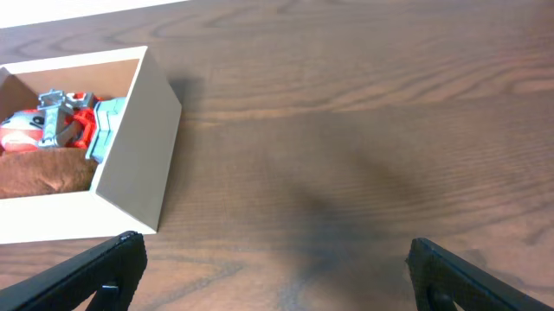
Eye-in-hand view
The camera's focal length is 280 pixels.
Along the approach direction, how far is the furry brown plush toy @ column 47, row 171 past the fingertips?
The furry brown plush toy @ column 47, row 171: 161 mm.

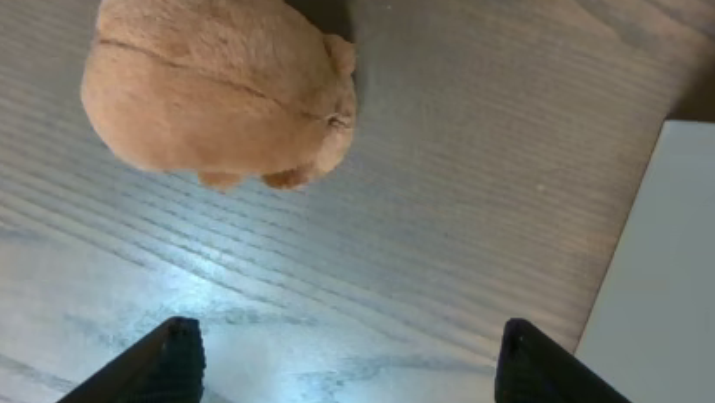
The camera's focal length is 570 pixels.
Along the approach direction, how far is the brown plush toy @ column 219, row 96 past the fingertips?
The brown plush toy @ column 219, row 96: 105 mm.

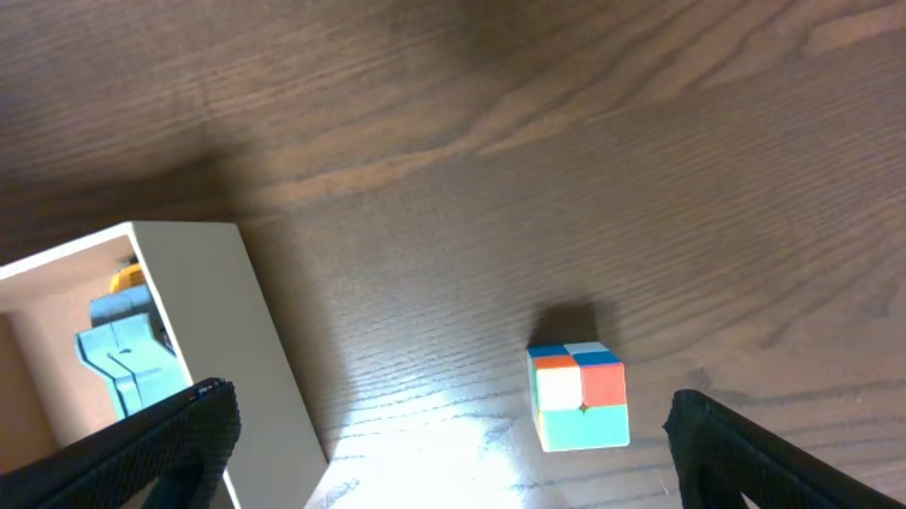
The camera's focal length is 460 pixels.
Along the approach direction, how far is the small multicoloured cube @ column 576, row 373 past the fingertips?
The small multicoloured cube @ column 576, row 373: 139 mm.

